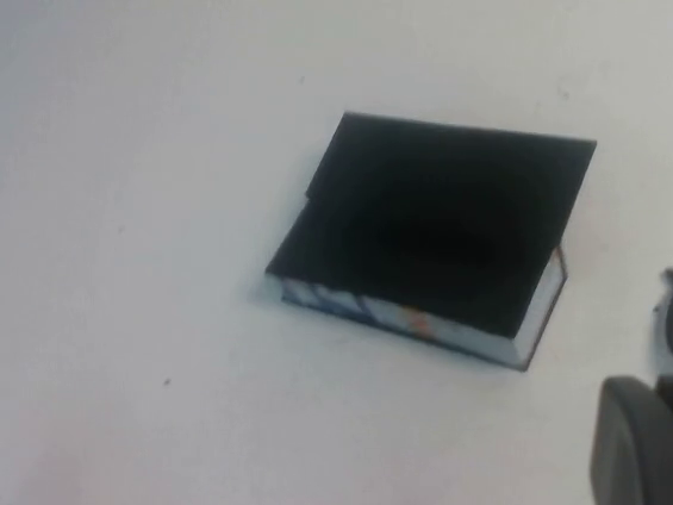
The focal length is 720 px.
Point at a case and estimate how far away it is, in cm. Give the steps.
Location: (441, 232)
Opposite edges: (398, 332), (460, 127)
Size in the image = √((460 - 398)² + (332 - 127)²) = 214 px
Real size ≈ 13.0 cm
Depth = focal length · real size / size in the image = 720 · 13.0 / 214 = 43.7 cm
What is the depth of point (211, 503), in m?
0.421
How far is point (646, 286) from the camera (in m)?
0.395
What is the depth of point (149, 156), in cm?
62.0
